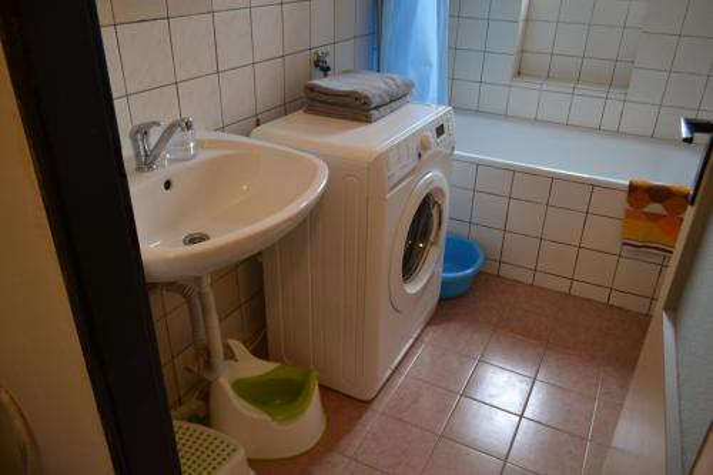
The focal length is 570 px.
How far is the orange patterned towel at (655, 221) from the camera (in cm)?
215.8
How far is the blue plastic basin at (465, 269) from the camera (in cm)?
253.7
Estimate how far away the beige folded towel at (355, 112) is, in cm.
178.3
